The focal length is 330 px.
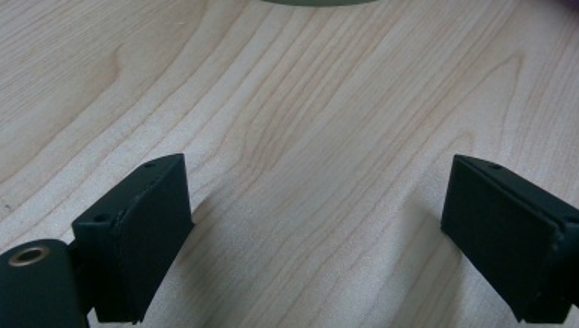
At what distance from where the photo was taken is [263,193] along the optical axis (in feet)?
0.349

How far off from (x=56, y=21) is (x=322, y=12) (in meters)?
0.116

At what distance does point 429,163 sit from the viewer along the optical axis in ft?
0.365

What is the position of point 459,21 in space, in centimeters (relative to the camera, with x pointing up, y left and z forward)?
(6.2, -7.4, 14.3)

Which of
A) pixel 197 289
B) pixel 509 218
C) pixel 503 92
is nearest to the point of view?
pixel 509 218

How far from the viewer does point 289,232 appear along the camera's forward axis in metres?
0.100

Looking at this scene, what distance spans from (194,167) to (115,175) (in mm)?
27

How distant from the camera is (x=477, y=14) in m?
0.145

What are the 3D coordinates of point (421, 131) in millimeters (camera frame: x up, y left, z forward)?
(12, -48, 117)

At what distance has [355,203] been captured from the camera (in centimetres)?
10.5

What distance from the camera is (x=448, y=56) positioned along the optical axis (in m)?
0.134

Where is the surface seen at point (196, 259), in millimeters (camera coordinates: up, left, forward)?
(-28, 28, 97)

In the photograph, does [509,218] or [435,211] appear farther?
[435,211]

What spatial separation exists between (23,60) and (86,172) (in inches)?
2.49

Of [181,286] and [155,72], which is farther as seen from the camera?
[155,72]

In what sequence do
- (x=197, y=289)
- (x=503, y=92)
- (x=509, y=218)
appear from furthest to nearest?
(x=503, y=92), (x=197, y=289), (x=509, y=218)

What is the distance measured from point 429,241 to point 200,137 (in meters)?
0.083

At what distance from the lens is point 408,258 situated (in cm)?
9.7

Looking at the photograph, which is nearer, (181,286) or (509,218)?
(509,218)

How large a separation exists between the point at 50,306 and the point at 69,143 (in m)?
0.086

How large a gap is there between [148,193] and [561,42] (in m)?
0.170

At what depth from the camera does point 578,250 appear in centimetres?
5.5

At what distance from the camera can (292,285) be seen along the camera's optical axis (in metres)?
0.093
